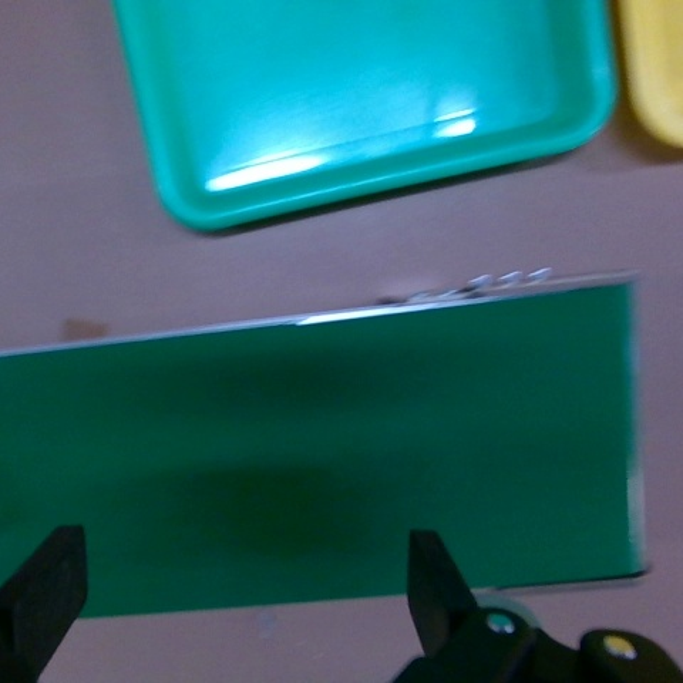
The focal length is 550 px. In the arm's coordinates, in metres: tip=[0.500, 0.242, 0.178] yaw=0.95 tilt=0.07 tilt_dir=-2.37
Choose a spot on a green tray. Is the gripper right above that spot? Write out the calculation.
Green tray: pixel (253, 463)
Spot straight below the gripper: (281, 438)
Gap right in the picture ≈ -0.014 m
Gap up in the picture ≈ -0.013 m
Picture right, in the arm's axes = (cos(yaw), sin(yaw)) = (cos(0.95), sin(0.95)) = (0.582, 0.813)
Picture up, in the arm's axes = (-sin(yaw), cos(yaw)) = (-0.813, 0.582)
Move = gap right · picture right + gap up · picture up = -0.014 · (0.582, 0.813) + (-0.013) · (-0.813, 0.582) = (0.002, -0.019) m
New position = tip + move = (0.500, 0.242) + (0.002, -0.019) = (0.502, 0.223) m
Distance to move = √(0.002² + (-0.019)²) = 0.019 m
Lined up (within 0.02 m)? 0.019 < 0.02, so yes
